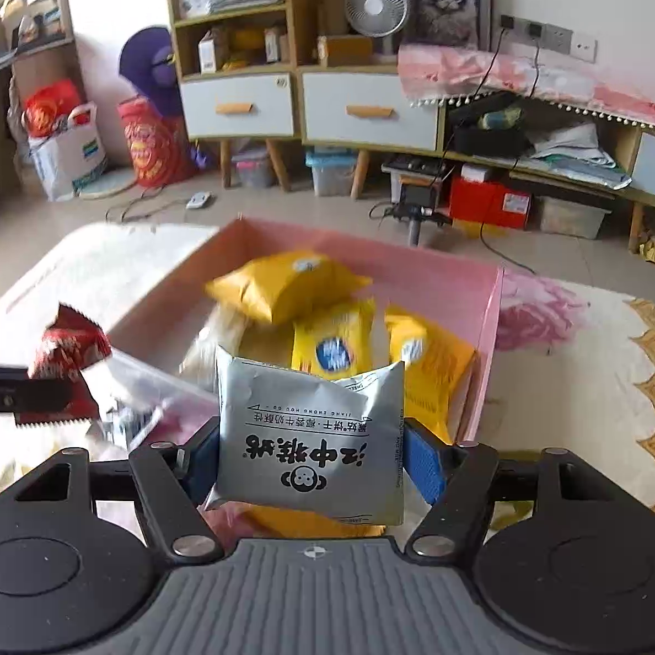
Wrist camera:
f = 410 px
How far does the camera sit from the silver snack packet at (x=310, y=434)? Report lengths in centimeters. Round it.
Roughly 12 cm
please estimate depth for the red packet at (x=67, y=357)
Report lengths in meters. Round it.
Roughly 0.18 m
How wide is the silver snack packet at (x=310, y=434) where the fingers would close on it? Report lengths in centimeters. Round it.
Roughly 6 cm
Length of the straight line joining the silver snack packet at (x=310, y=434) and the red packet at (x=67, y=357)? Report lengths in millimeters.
Roughly 144 mm
